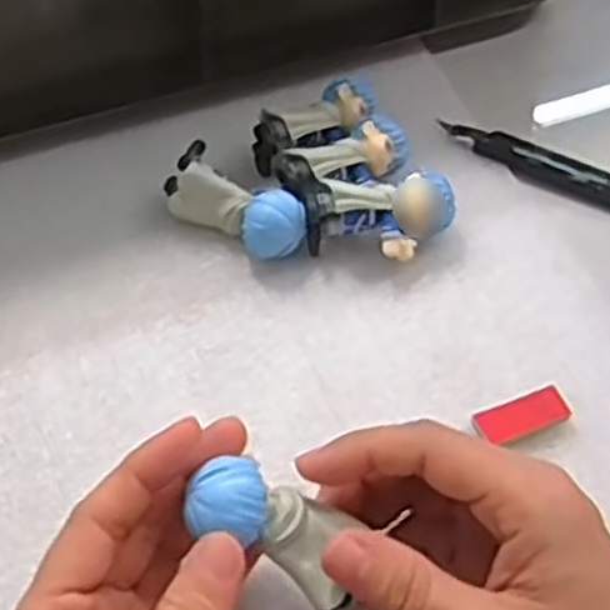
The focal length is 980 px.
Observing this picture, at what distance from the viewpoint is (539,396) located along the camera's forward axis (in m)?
0.380

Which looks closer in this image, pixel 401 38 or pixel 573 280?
pixel 573 280

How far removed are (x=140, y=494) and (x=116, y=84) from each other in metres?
0.218

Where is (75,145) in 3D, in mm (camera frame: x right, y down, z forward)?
(-106, -74, 445)

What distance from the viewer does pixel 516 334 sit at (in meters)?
0.397

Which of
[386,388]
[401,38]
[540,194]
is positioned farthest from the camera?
[401,38]

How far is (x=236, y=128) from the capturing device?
0.449 meters

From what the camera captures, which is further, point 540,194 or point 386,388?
point 540,194

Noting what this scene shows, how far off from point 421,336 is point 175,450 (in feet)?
0.429

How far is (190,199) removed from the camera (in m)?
0.415

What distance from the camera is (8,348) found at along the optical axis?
1.277 feet

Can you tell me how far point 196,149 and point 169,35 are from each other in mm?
55

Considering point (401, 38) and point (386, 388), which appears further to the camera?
point (401, 38)

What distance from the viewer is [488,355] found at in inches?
15.43

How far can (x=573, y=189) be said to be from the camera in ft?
1.444

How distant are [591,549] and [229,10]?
26.8cm

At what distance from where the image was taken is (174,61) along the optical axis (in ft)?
1.440

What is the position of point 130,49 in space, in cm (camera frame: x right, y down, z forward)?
(-7.9, -11.5, 42.9)

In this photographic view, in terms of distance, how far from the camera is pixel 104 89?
1.452ft

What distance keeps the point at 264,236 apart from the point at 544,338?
0.118 metres

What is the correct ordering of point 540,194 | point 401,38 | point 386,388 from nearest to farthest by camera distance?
point 386,388
point 540,194
point 401,38

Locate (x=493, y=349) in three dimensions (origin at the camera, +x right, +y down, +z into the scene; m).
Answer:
(0.074, 0.016, 0.394)

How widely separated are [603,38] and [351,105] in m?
0.168
